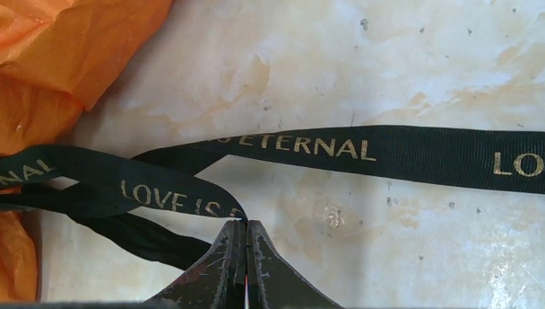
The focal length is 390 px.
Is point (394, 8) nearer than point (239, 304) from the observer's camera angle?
No

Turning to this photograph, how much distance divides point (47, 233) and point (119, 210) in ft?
0.243

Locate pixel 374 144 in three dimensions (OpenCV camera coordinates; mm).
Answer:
(44, -4, 173)

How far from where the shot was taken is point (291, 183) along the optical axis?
0.186 metres

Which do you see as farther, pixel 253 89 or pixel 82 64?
pixel 253 89

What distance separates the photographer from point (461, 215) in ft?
0.533

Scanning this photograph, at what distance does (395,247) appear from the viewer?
6.61 inches

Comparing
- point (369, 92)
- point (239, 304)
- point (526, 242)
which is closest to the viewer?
point (239, 304)

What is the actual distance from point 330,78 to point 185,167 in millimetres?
84

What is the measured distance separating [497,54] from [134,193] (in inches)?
6.46

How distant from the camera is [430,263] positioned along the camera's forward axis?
163 mm

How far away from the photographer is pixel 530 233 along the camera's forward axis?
154 mm

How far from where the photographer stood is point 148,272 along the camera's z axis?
0.202m

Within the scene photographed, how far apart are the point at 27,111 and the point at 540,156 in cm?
21.8

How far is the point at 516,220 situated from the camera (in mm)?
156

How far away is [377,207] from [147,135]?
0.128 m

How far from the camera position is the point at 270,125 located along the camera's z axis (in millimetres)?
193

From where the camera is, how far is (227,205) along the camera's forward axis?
0.508 feet

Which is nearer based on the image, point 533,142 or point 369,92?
point 533,142

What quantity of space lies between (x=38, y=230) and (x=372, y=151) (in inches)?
7.91

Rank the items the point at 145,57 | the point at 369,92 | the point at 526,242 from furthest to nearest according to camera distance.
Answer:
the point at 145,57 → the point at 369,92 → the point at 526,242

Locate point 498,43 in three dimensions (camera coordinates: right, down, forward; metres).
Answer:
(0.095, -0.046, 0.168)

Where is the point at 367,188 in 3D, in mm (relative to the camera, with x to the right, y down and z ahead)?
(42, 15, 175)
